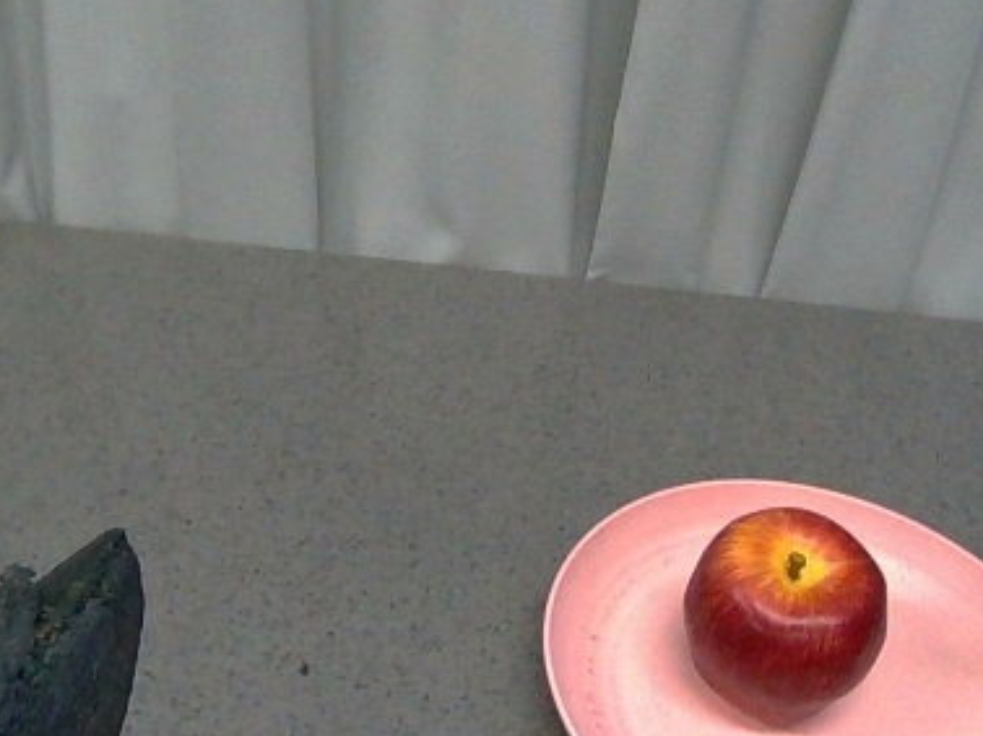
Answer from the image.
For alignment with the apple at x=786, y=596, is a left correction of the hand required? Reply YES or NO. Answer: NO
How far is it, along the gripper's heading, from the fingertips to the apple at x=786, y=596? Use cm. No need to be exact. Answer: 22 centimeters
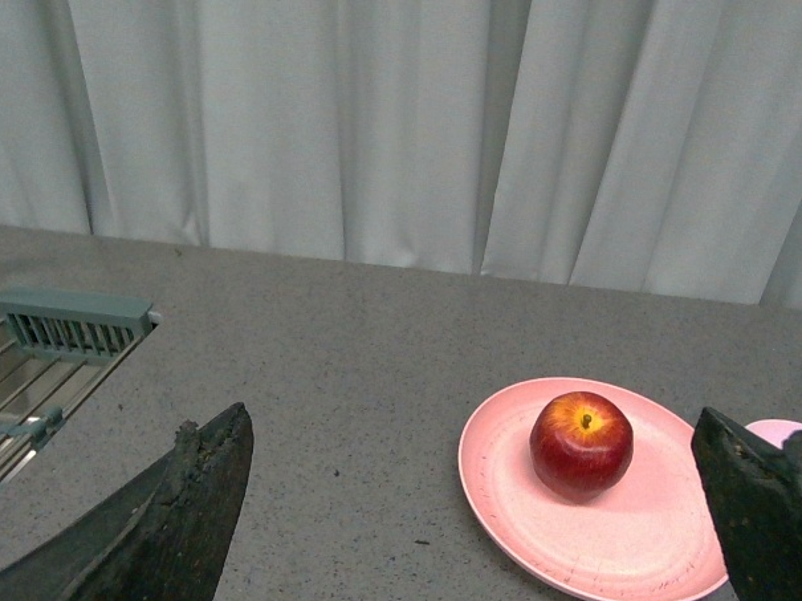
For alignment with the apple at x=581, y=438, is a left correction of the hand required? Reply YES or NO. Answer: NO
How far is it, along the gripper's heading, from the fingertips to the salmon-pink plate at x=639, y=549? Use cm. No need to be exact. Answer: 18 centimeters
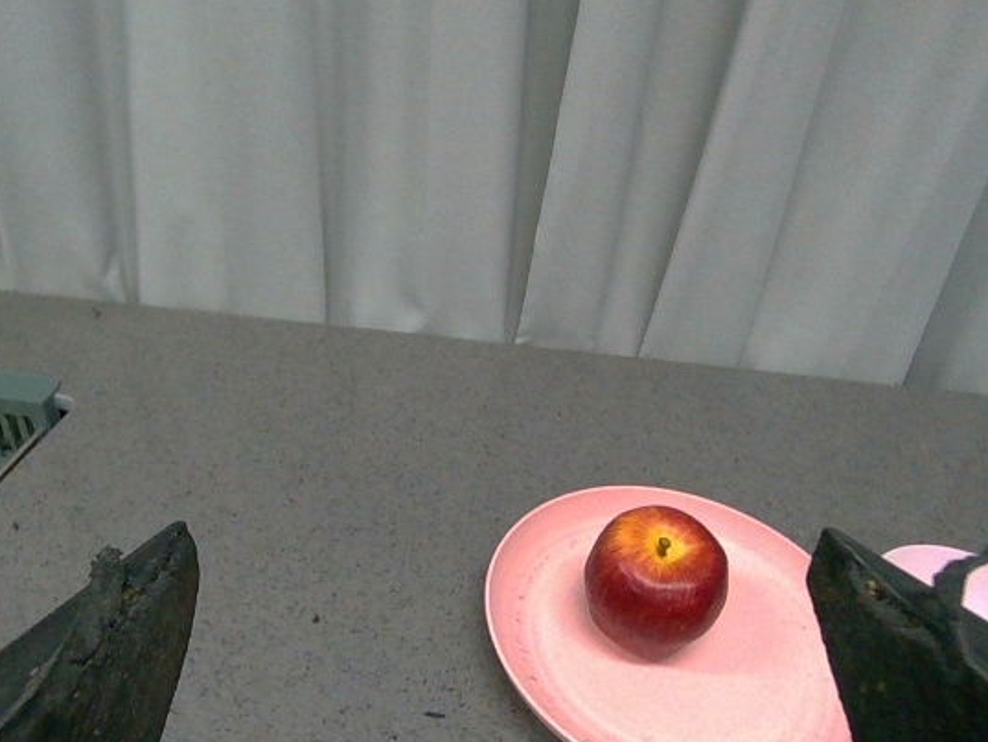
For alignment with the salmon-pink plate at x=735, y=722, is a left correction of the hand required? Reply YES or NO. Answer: NO
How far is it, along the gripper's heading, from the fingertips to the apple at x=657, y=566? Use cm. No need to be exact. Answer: 23 centimeters
